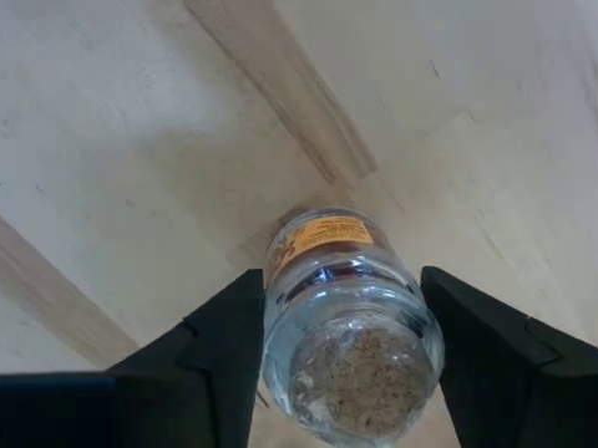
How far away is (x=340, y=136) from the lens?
12.1 cm

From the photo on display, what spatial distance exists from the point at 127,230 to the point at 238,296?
5.8 centimetres

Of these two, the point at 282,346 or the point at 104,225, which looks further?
the point at 104,225

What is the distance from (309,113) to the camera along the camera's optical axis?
0.389ft

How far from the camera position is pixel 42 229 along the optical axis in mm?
125

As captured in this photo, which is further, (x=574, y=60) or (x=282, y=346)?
(x=574, y=60)

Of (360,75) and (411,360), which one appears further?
(360,75)

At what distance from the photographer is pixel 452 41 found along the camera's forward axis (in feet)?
0.373

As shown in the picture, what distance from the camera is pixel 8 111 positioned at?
114 millimetres

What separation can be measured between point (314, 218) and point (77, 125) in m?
0.072

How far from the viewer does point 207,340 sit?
0.068 m

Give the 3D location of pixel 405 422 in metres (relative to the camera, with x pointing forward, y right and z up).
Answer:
(0.082, 0.022, -0.040)

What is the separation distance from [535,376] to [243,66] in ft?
0.327

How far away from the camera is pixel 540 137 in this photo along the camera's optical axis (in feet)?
0.407

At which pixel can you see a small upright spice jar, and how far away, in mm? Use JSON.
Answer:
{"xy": [351, 335], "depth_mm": 75}

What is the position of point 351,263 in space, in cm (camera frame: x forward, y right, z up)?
(9.2, 1.2, -0.9)

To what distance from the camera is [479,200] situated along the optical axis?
0.427 feet
